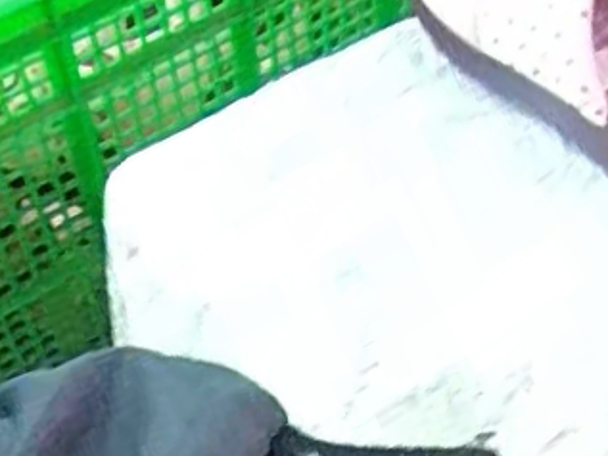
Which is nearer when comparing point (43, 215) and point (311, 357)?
point (311, 357)

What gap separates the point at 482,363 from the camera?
17.09 inches

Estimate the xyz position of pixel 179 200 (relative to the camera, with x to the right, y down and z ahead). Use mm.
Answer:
(-59, -13, 506)

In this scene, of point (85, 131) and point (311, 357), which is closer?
point (311, 357)

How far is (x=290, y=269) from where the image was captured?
46.7 centimetres

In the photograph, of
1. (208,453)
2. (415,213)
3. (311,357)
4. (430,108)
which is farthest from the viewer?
(430,108)

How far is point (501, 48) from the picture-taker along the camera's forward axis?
0.52m

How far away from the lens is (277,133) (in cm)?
52.2

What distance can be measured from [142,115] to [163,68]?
0.04 meters

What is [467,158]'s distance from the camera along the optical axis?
514 mm

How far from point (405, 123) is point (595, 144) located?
0.295 feet

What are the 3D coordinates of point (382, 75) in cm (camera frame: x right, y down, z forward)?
(4.0, -7.8, 54.5)

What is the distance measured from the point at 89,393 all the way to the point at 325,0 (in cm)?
57.0

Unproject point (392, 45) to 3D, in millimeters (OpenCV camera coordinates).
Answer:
(46, -96, 563)

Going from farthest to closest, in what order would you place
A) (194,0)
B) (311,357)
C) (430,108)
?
(194,0)
(430,108)
(311,357)

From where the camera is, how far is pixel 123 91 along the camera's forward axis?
72.7 centimetres

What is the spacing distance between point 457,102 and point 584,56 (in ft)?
0.23

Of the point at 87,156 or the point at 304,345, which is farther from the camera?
the point at 87,156

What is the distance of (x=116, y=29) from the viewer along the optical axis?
0.68 meters

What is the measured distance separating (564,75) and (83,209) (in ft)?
1.26

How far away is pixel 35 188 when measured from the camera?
723mm

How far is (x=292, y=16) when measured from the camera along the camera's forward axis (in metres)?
0.80

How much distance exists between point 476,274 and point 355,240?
5.4 centimetres
